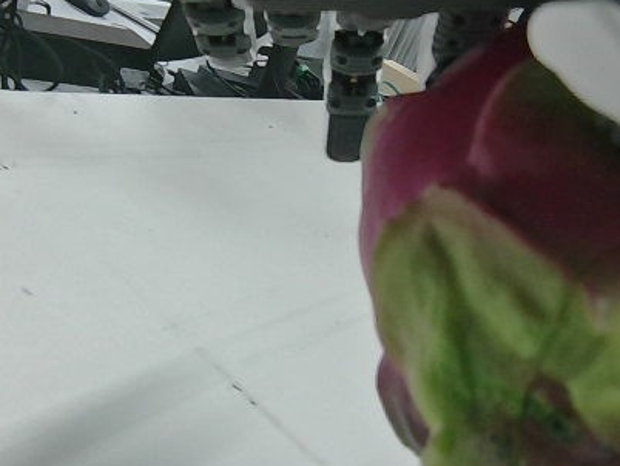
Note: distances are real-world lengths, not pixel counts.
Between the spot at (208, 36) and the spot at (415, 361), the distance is 11.6 cm.
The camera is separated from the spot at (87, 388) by 39.5 cm.
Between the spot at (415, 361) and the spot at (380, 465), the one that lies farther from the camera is the spot at (380, 465).
